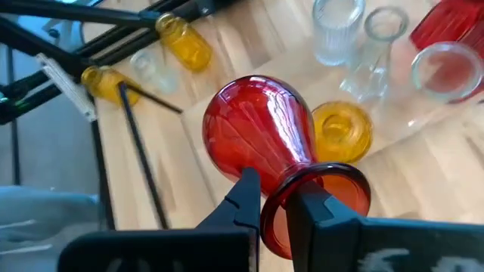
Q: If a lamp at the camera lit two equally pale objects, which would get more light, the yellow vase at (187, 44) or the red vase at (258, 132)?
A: the red vase
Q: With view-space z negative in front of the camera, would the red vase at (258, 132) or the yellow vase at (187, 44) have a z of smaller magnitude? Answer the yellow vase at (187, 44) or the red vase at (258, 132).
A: the red vase
